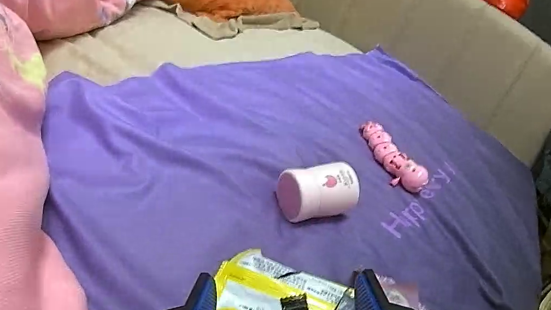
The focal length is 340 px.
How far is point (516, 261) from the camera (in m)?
0.379
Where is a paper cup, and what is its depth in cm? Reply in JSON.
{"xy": [328, 189], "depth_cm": 30.7}
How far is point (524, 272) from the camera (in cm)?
36.9
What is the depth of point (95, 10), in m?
0.457
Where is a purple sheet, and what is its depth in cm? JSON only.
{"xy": [166, 165], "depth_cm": 30.0}
